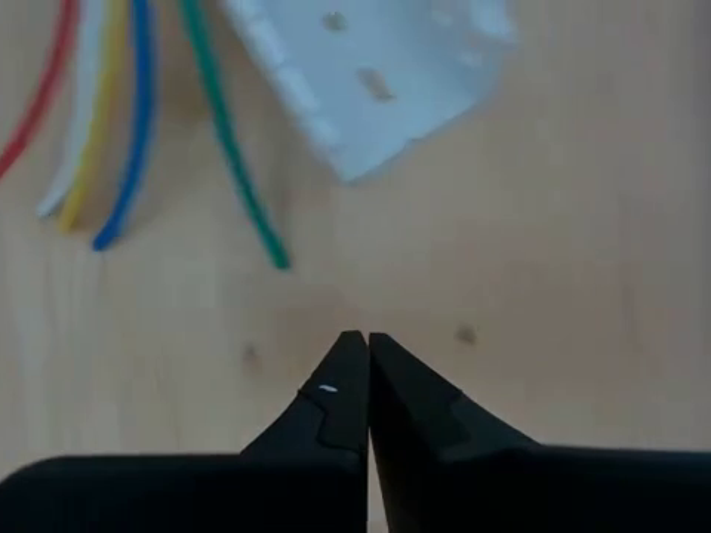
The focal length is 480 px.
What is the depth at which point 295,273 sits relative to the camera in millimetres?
166

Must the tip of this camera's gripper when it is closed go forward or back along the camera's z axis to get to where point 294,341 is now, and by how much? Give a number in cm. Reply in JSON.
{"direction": "forward", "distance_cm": 5.6}

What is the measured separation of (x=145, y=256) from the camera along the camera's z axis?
0.169 metres

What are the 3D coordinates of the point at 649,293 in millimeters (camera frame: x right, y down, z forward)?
(91, 9, 157)

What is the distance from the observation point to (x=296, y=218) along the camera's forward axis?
0.166 metres

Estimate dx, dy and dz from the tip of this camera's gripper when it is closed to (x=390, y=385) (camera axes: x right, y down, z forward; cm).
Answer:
(0.4, 0.0, -3.2)

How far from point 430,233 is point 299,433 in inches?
4.37

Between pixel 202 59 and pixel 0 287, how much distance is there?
0.116m

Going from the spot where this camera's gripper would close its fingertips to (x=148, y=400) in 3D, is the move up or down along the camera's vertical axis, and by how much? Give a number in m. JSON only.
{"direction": "down", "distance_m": 0.030}

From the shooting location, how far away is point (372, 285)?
0.164m

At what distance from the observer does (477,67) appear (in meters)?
0.160

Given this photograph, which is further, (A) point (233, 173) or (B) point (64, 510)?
(A) point (233, 173)

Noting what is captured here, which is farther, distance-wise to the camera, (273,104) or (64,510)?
(273,104)

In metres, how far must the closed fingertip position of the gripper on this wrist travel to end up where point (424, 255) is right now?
0.061

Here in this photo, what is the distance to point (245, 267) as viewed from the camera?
0.167 metres

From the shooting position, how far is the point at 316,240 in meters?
0.165

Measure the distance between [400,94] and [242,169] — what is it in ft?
0.195

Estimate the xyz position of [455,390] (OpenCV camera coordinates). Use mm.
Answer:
(15, 19, 76)

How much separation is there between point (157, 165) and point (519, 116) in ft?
0.409

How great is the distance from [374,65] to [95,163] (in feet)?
0.350

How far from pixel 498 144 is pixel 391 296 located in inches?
2.37

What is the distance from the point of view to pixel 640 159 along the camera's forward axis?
0.157 metres

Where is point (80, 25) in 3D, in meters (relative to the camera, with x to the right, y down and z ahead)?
(-0.103, -0.090, 0.171)

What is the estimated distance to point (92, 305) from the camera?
171 mm

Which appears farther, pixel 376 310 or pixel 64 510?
pixel 376 310
